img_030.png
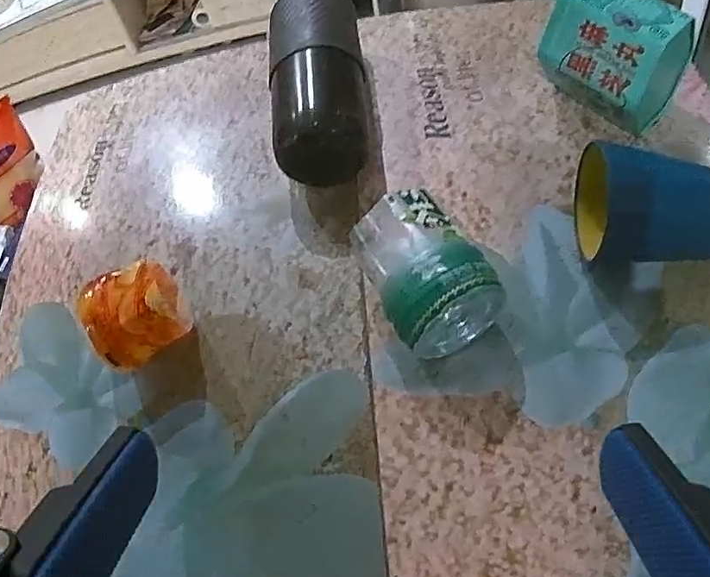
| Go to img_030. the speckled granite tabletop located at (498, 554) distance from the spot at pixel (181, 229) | 31.4 cm |
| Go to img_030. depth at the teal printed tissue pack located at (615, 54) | 30.4 cm |
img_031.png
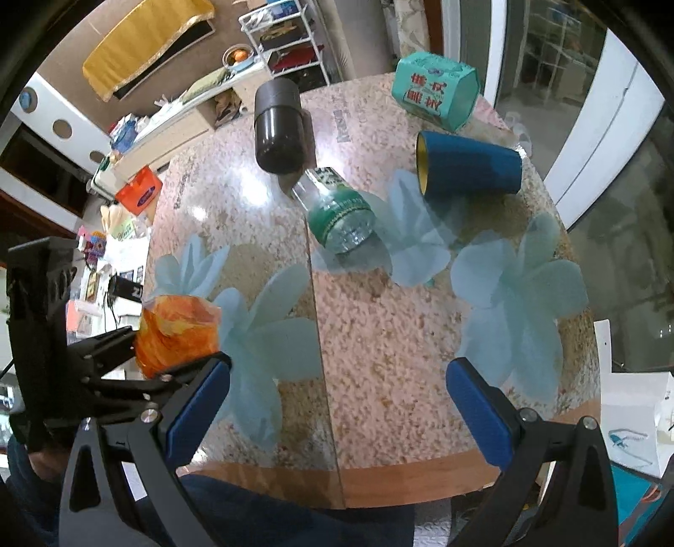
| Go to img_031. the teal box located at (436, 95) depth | 23.6 cm |
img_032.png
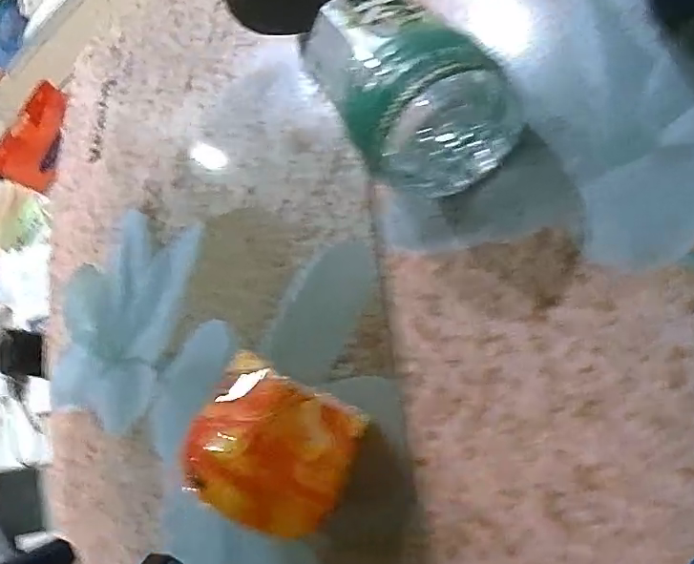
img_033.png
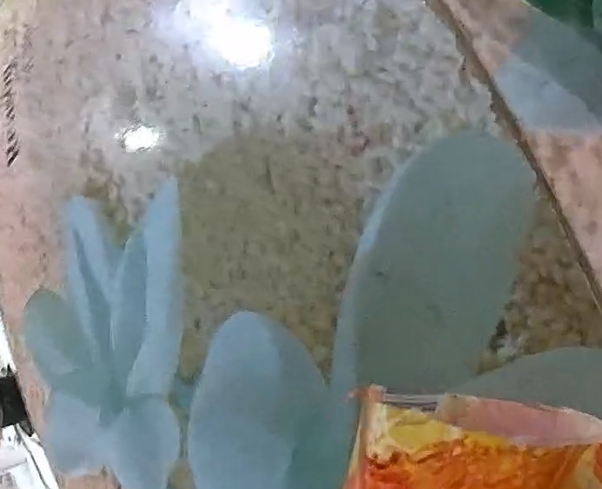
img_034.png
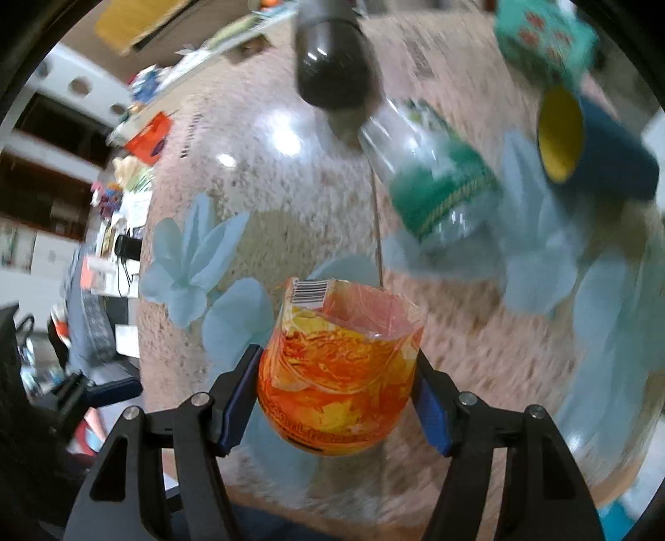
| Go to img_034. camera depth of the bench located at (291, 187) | 22.0 cm |
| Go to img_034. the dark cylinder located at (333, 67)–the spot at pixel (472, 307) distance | 22.2 cm |
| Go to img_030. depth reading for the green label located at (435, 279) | 26.2 cm |
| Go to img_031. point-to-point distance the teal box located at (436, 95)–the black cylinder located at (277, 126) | 20.7 cm |
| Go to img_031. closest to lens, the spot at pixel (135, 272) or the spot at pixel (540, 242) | the spot at pixel (540, 242) |
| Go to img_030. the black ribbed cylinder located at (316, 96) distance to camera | 34.3 cm |
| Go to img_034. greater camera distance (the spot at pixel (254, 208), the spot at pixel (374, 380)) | the spot at pixel (254, 208) |
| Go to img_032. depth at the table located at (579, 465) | 18.5 cm |
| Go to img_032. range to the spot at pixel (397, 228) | 25.4 cm |
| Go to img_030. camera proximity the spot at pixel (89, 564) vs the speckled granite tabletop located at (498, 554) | the spot at pixel (89, 564) |
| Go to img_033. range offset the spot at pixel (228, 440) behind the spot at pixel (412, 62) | 4.5 cm |
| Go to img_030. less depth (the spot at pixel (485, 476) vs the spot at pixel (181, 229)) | the spot at pixel (485, 476) |
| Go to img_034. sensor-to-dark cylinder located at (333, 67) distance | 15.9 cm |
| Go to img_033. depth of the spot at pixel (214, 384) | 19.4 cm |
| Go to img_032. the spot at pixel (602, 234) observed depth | 20.0 cm |
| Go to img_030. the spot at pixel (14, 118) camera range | 76.7 cm |
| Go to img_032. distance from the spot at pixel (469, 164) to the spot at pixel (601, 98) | 6.2 cm |
